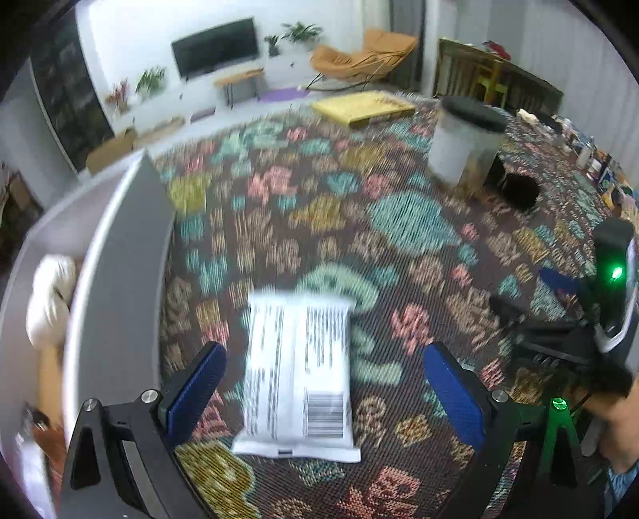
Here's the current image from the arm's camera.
grey bin position in the image	(120, 280)
closer one (the point at (292, 327), the point at (406, 115))	The point at (292, 327).
